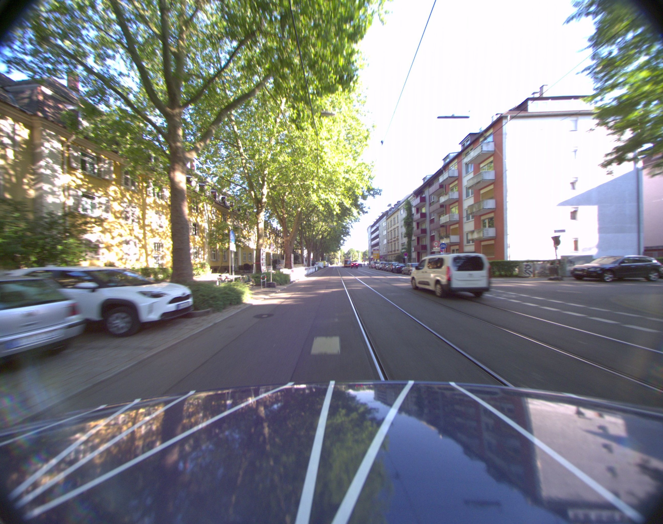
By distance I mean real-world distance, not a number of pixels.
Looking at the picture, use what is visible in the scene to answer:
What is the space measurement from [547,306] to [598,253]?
21185 mm

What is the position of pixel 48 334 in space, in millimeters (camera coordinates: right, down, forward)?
(-4398, 1079, 3605)

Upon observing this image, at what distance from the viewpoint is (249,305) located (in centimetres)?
946

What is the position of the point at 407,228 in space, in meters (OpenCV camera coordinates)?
(15.24, -7.33, 47.59)

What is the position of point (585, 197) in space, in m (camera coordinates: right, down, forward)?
(23.04, -6.12, 21.21)

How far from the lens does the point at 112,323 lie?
4897mm

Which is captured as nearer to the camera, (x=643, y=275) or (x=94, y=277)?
(x=94, y=277)

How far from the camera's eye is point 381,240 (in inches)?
3100

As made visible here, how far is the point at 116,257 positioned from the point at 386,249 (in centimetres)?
6450

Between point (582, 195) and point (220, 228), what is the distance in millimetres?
38376

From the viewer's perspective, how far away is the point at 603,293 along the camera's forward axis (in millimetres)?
11281

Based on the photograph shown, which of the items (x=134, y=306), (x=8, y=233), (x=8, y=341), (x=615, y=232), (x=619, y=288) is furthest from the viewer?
(x=615, y=232)

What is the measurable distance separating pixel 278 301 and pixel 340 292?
373 cm

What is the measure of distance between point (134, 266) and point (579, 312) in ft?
82.3

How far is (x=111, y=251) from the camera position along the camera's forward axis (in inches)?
699

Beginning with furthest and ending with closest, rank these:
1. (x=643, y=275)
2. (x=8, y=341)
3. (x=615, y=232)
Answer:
(x=615, y=232) → (x=643, y=275) → (x=8, y=341)

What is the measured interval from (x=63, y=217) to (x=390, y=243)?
2454 inches

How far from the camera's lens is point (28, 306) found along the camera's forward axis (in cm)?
376

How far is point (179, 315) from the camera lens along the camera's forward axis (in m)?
5.78

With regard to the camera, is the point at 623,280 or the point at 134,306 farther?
the point at 623,280

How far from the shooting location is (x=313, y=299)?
10.8 meters

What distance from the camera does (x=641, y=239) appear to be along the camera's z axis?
835 inches

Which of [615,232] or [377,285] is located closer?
[377,285]
